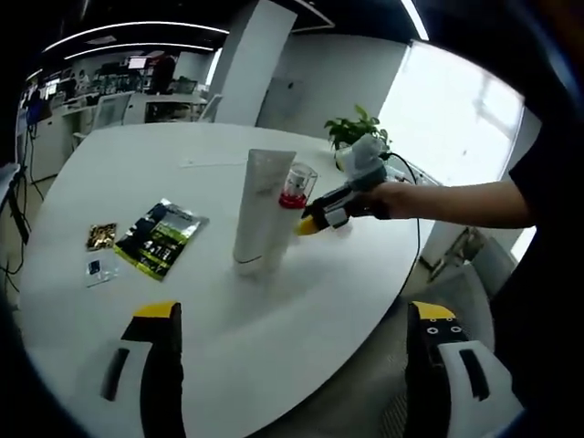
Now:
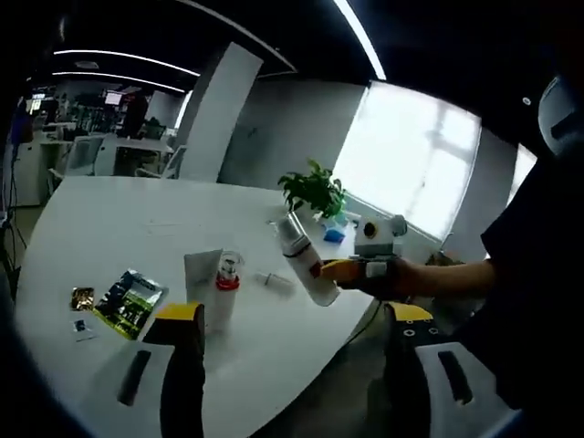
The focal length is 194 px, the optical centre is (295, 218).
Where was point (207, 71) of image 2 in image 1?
[238, 27]
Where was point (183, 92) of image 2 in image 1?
[212, 50]
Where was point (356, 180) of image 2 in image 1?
[397, 137]
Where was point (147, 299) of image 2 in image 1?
[182, 231]
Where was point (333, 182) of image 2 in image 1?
[380, 131]
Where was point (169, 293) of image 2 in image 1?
[209, 223]
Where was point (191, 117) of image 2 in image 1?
[224, 70]
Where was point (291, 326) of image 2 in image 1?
[349, 268]
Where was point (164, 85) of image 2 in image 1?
[191, 45]
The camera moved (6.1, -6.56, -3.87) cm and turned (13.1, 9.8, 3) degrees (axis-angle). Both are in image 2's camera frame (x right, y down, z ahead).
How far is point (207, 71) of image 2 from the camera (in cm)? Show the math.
Same point in image 1: (238, 27)
Lens distortion: too large to triangulate
Depth by eye ~ 223.4 cm
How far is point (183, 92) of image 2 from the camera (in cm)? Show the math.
Same point in image 1: (212, 50)
Lens distortion: too large to triangulate
Depth by eye ~ 425.0 cm
